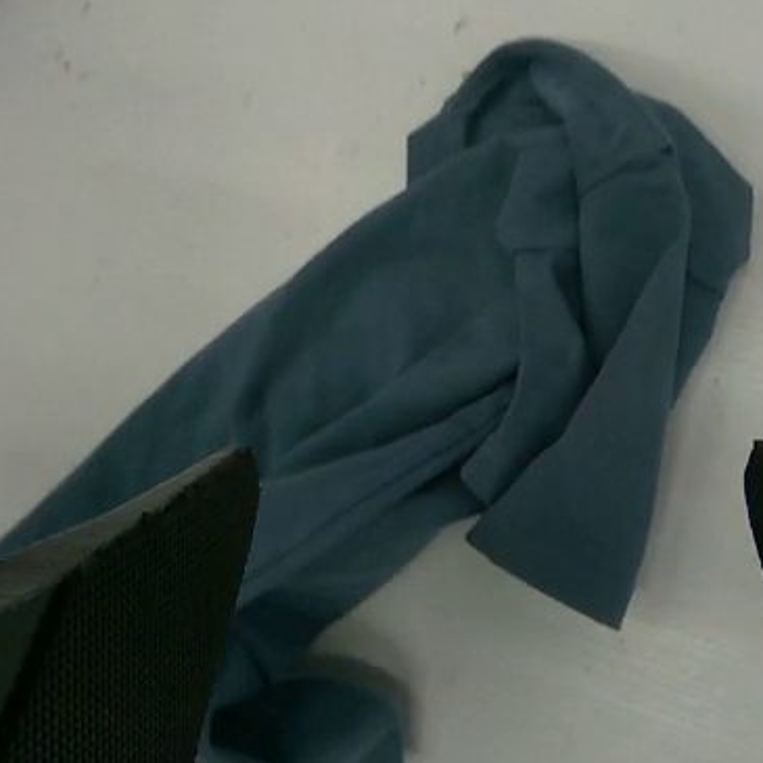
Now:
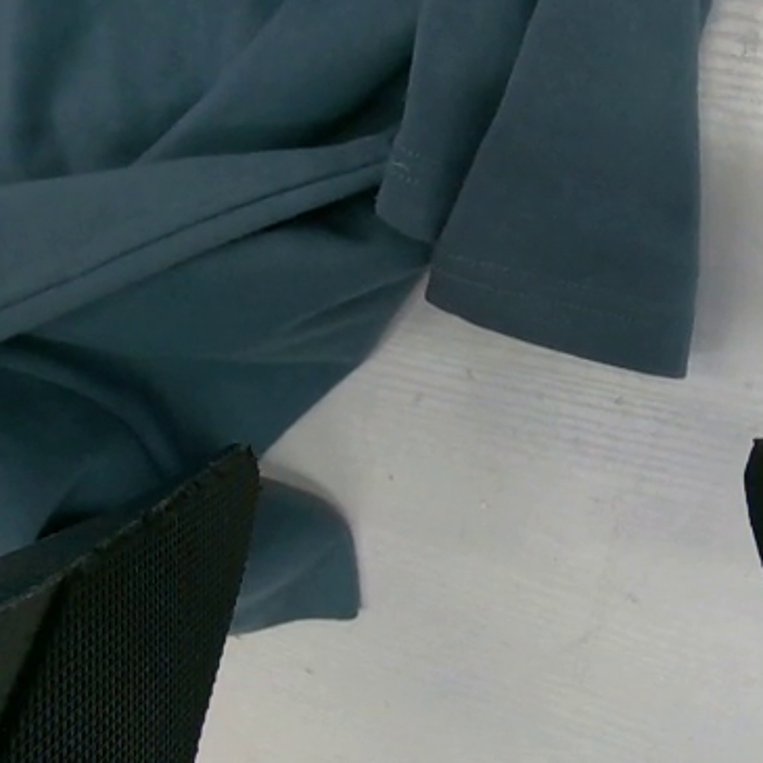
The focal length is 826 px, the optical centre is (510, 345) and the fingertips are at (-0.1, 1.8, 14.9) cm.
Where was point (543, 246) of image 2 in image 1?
[554, 519]
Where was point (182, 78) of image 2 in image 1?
[358, 385]
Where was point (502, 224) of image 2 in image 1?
[533, 501]
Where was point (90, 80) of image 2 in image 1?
[298, 378]
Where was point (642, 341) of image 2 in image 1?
[602, 596]
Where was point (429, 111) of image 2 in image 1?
[513, 428]
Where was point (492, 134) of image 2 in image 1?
[546, 454]
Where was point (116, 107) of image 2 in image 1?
[310, 397]
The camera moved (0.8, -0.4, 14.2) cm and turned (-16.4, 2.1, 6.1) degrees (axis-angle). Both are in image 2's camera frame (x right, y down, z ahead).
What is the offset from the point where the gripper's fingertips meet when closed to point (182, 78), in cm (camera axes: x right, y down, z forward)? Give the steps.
Same point in image 1: (358, 385)
Lens distortion: small
With the camera's turn undone = (358, 385) rotated by (16.4, -2.1, -6.1) degrees = (315, 163)
Disparity in x = 315 - 182 = 133 px
Pixels from centre = 315 - 510 = -195 px
Depth = (focal length * move right - pixels from centre * move ahead) / disparity = (826 * 0.8 - (-195) * 14.2) / 133 = (660.8 - (-2769)) / 133 = 3429.8 / 133 = 25.8 cm
Right of the camera = (x - centre x) * depth / focal length = (182 - 510) * 25.8 / 826 = -10.2 cm
Down from the camera = (y - centre y) * depth / focal length = (78 - 345) * 25.8 / 826 = -8.3 cm
From the fingertips = (right, down, depth) - fingertips = (-10.2, -8.3, 25.8) - (-0.1, 1.8, 14.9) = (-10.1, -10.1, 10.9) cm
Between the fingers? no
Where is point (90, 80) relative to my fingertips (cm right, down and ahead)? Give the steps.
Same point in image 1: (298, 378)
Lens distortion: small
With the camera's turn undone = (298, 378) rotated by (16.4, -2.1, -6.1) degrees = (251, 162)
Disparity in x = 251 - 90 = 161 px
Pixels from centre = 251 - 510 = -259 px
Depth = (focal length * move right - pixels from centre * move ahead) / disparity = (826 * 0.8 - (-259) * 14.2) / 161 = (660.8 - (-3677.8)) / 161 = 4338.6 / 161 = 26.9 cm
Right of the camera ~ -13.8 cm
Down from the camera ~ -8.8 cm
From the fingertips = (right, down, depth) - fingertips = (-13.8, -8.8, 26.9) - (-0.1, 1.8, 14.9) = (-13.7, -10.6, 12.0) cm
Between the fingers? no
